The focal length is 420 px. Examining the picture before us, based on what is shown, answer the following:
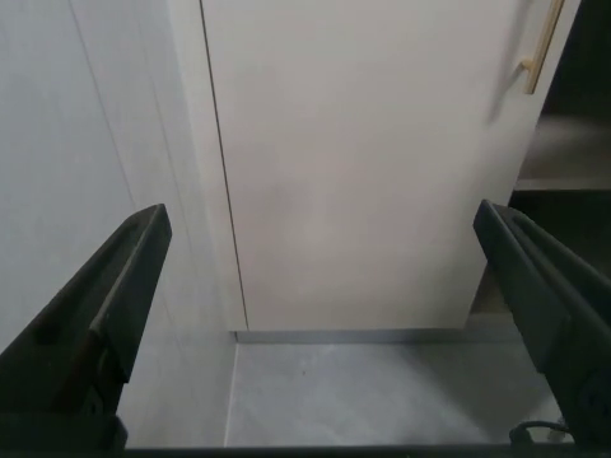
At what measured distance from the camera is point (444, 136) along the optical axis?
539mm

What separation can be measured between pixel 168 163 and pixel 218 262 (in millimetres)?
273

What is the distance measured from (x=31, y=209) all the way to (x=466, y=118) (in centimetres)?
48.7

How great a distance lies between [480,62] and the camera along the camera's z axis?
481 mm

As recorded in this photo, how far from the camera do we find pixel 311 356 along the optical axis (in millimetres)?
821

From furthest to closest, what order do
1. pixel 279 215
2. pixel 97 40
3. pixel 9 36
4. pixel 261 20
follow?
pixel 279 215 > pixel 261 20 > pixel 97 40 > pixel 9 36

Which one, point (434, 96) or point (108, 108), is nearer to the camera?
point (108, 108)

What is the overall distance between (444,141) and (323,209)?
0.188 m

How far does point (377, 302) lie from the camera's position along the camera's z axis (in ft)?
2.448

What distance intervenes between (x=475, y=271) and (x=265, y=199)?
0.378 metres

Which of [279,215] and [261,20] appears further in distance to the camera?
[279,215]

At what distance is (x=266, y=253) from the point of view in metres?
0.658

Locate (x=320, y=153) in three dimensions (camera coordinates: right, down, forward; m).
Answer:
(0.019, -0.100, 0.547)

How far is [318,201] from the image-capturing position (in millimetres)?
600

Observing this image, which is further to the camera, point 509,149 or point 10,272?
point 509,149

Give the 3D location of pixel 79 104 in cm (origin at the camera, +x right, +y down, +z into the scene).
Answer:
(-13.5, -7.4, 24.2)

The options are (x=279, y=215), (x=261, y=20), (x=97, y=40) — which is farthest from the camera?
(x=279, y=215)

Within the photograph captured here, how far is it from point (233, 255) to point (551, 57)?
49.5cm

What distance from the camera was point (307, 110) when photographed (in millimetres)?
510

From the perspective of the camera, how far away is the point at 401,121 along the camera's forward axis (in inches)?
20.65

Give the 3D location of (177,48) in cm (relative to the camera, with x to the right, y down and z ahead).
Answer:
(-14.0, -19.7, 45.0)

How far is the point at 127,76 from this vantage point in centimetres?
31.5

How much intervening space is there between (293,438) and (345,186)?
17.61 inches
